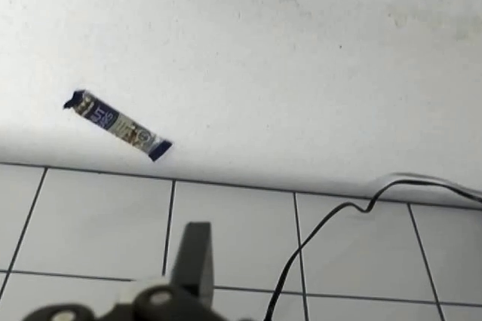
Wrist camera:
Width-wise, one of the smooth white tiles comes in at 0.198 meters.
